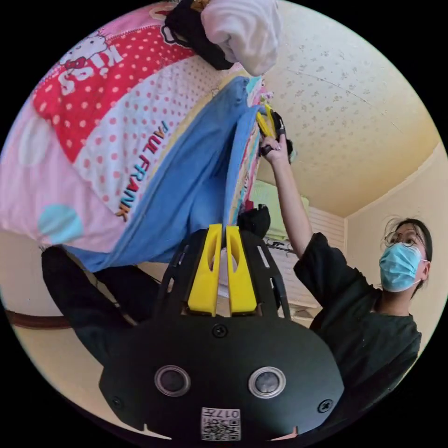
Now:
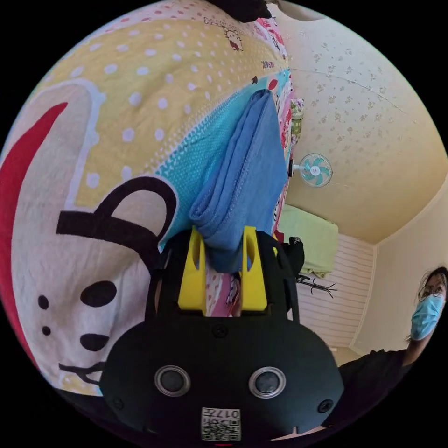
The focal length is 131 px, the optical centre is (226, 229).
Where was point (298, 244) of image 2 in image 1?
[264, 209]
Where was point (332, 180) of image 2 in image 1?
[297, 160]
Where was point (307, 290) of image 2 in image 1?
[283, 256]
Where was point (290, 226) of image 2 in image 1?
[262, 200]
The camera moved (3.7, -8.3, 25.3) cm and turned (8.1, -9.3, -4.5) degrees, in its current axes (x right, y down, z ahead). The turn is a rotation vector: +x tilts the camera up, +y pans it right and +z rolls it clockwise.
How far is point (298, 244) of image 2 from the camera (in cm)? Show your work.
Match in image 1: (264, 209)
Lens distortion: too large to triangulate
Depth by eye ~ 74.5 cm
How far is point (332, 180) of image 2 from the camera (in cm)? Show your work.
Match in image 1: (297, 160)
Lens distortion: too large to triangulate
Depth by eye ~ 126.5 cm
